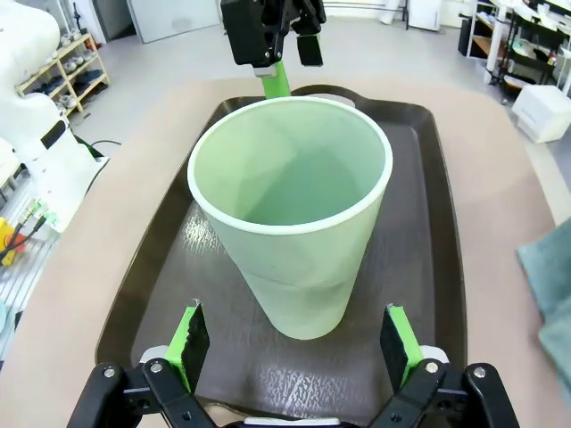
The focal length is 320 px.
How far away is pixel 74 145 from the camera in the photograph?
49.5cm

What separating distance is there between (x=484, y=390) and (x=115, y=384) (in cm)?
10.7

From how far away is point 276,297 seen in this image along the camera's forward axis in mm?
166

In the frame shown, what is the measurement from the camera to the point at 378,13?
3.048m

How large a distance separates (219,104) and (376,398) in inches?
15.73

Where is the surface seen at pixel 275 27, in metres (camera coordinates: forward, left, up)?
(0.221, 0.011, 0.151)

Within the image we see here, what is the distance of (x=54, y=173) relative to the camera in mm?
464

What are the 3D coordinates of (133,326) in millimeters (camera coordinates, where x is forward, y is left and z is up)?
(251, 137, -92)

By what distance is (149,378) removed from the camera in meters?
0.084

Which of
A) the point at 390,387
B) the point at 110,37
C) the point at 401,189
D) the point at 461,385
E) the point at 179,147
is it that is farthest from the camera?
the point at 110,37

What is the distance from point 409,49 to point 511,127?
2680 millimetres

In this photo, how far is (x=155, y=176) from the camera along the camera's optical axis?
38.2 centimetres

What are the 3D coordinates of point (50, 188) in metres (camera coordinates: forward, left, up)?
(0.473, 0.434, 0.060)

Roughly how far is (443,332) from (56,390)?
0.347m

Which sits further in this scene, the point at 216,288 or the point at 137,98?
the point at 137,98

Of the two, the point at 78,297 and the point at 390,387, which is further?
the point at 78,297

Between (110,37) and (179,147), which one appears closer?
(179,147)

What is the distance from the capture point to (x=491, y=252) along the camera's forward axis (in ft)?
0.872

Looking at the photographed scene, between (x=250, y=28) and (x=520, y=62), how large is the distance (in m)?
2.439

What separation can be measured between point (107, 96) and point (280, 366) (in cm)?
320.1

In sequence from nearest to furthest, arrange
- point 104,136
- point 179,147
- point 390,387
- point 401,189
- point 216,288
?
1. point 390,387
2. point 216,288
3. point 401,189
4. point 179,147
5. point 104,136

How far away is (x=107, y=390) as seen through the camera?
0.242ft

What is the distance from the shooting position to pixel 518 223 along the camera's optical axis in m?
0.281
